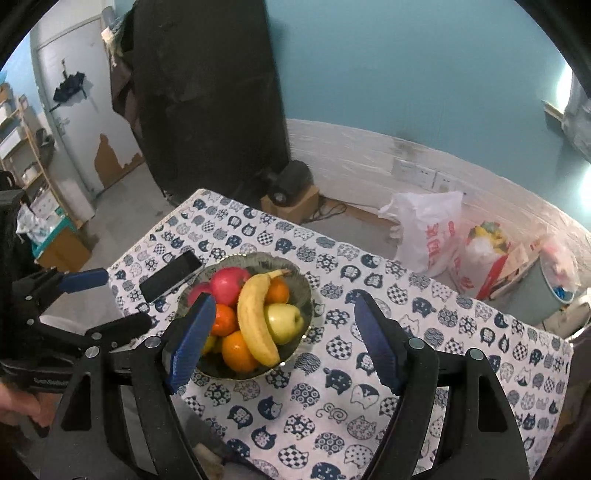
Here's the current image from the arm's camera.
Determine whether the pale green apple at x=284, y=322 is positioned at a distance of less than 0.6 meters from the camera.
Yes
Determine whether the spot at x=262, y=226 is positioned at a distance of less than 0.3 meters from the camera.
No
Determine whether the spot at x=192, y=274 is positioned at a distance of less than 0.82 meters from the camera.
Yes
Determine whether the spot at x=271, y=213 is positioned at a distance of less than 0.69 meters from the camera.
No
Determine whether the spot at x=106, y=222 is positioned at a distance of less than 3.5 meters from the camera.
Yes
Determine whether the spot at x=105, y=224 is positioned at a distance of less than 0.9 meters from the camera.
No
